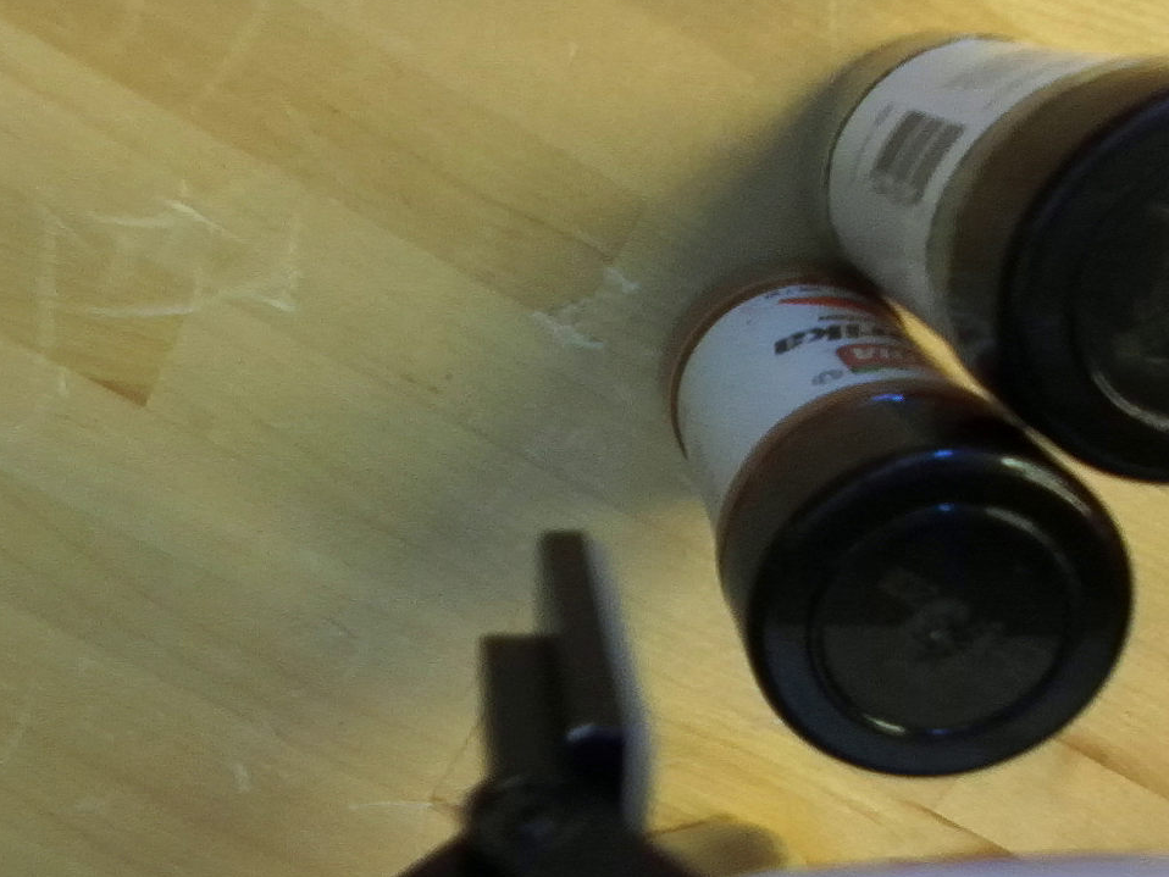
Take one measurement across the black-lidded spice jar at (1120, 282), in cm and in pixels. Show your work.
Real span ≈ 4.4 cm
Endpoints: (1101, 467), (1145, 58)
Span in pixels = √((1145 − 1101)² + (467 − 58)²) = 411 px
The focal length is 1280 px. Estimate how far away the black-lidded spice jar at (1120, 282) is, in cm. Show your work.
Depth = focal length × real span ÷ span in pixels = 1280 × 4.4 ÷ 411 = 13.7 cm
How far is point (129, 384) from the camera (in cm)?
26.1
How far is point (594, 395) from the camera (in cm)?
25.5
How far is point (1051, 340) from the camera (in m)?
0.137
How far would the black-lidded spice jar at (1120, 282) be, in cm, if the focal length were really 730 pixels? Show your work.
Depth = focal length × real span ÷ span in pixels = 730 × 4.4 ÷ 411 = 7.8 cm
